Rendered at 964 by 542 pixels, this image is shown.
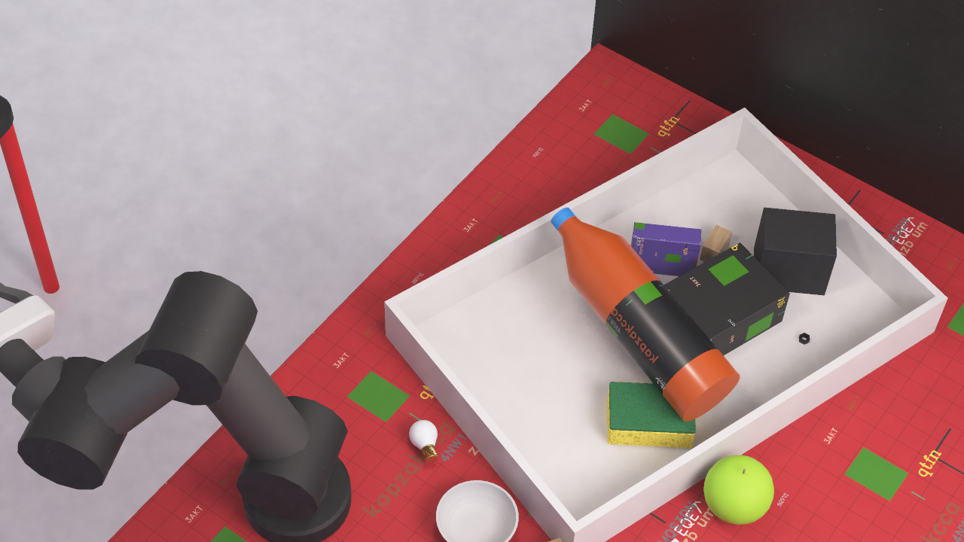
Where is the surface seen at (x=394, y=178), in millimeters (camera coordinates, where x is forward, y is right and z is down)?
(3188, -165, -174)

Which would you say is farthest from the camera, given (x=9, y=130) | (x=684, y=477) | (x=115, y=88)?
(x=115, y=88)

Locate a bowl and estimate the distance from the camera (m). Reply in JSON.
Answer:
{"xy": [477, 513], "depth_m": 2.051}

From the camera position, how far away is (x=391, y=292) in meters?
2.255

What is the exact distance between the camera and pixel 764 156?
2.367m

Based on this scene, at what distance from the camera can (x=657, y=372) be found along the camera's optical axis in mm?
2062

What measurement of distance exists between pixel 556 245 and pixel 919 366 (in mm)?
502

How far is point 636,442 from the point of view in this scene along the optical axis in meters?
2.108

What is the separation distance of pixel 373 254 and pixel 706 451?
45.98 inches

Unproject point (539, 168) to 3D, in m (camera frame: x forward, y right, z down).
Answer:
(2.394, 0.081, -0.145)

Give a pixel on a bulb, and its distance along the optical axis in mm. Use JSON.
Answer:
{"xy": [425, 439], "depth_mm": 2084}

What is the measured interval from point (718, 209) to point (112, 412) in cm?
93.3

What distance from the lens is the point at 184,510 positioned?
204.9cm

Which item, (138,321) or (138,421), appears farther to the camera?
(138,321)

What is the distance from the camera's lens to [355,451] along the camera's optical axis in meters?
2.105

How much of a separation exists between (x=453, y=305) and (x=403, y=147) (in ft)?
3.412

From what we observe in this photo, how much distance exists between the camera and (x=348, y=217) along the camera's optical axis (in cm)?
312.8

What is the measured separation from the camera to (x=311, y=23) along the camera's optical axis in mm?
3431

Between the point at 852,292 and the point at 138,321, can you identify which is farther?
the point at 138,321
